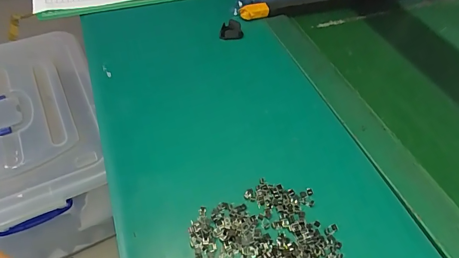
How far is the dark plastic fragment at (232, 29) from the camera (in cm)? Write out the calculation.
Edges: (219, 33), (243, 33)
Actual size ≈ 4.1 cm
Apparent size = 243 - 219 = 24 px
Focal length ≈ 330 px
Depth = focal length × actual size / apparent size = 330 × 4.1 / 24 = 56.4 cm
